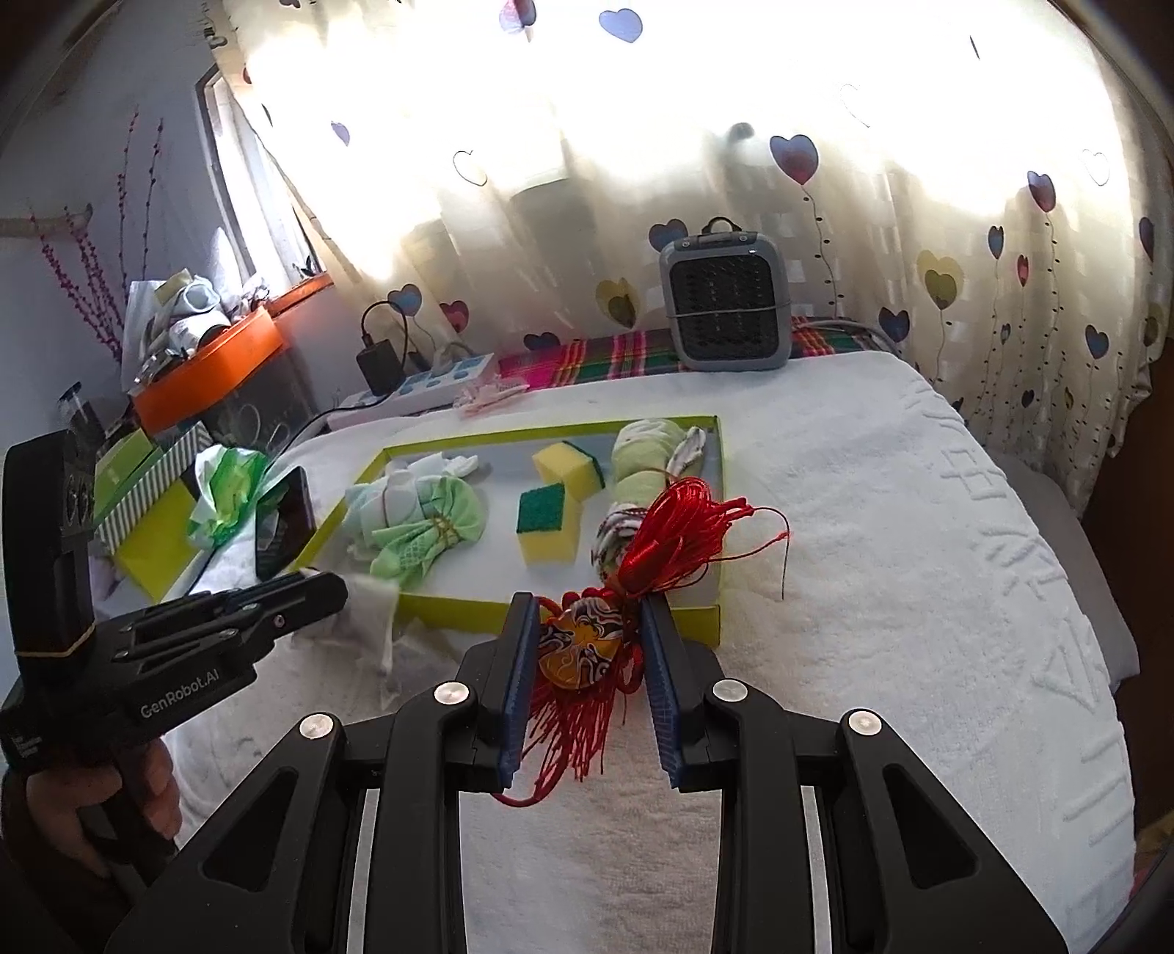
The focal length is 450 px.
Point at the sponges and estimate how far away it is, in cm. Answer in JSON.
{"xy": [547, 525], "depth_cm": 24.2}
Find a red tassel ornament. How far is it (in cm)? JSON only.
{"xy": [588, 646], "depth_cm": 11.8}
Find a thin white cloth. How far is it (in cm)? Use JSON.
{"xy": [367, 610], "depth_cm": 19.4}
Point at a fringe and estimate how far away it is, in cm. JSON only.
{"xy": [573, 742], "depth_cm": 11.6}
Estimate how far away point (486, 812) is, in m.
0.157
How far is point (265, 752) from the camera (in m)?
0.192
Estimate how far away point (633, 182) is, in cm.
41.2
